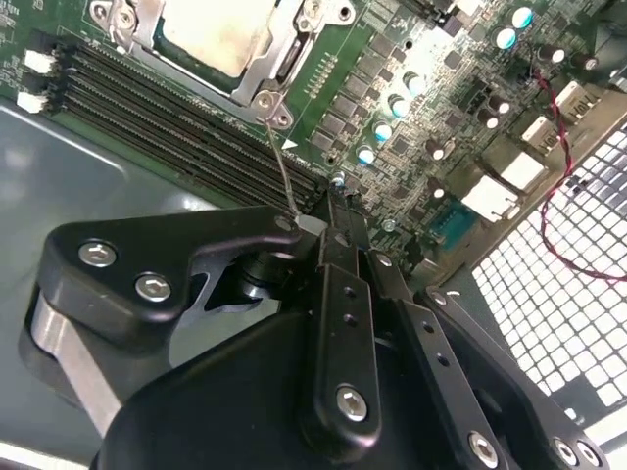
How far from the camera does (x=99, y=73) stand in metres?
0.185

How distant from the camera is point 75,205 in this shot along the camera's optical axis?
8.13 inches

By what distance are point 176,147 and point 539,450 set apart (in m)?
0.193

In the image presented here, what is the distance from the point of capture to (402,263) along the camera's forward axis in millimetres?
239

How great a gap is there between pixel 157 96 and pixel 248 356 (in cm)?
16.2

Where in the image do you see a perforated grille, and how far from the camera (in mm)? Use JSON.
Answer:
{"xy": [553, 293], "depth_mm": 149}

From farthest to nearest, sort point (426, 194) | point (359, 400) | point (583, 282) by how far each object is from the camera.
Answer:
1. point (426, 194)
2. point (583, 282)
3. point (359, 400)

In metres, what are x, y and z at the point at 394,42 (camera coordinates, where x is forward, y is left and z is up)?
(0.176, -0.038, 0.087)

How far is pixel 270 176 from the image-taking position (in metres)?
0.211

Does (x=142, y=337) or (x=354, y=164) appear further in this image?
(x=354, y=164)

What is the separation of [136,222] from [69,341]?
0.087 ft

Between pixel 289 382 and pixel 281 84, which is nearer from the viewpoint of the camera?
pixel 289 382

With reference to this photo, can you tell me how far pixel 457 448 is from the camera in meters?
0.062

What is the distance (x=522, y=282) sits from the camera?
16.5cm

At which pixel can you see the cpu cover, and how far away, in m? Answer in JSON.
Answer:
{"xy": [287, 51], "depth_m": 0.174}

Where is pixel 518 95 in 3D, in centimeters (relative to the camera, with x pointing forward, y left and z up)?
(18.5, -10.0, 6.6)

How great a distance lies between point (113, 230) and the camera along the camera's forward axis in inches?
3.06

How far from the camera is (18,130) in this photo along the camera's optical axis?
7.55 inches

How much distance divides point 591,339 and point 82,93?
23.8cm

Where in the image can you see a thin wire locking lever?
(279,158)
